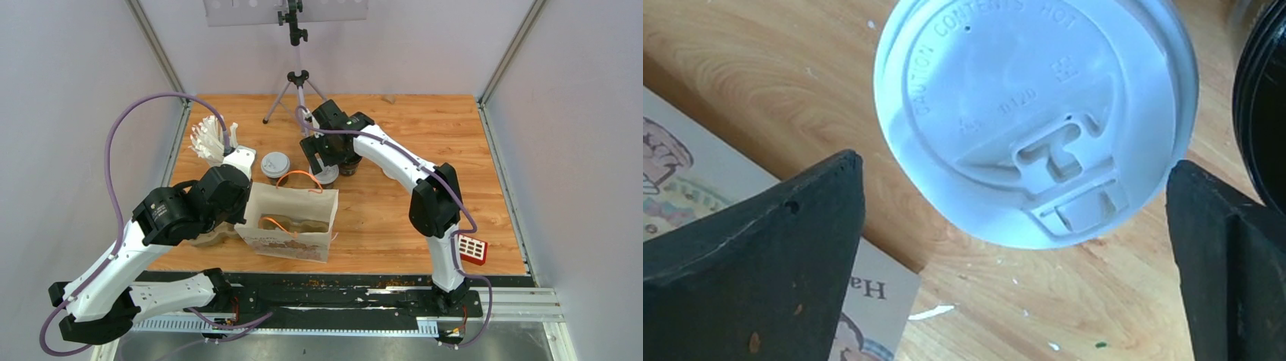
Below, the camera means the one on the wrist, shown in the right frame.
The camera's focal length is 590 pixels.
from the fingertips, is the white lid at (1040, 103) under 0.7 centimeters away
Nope.
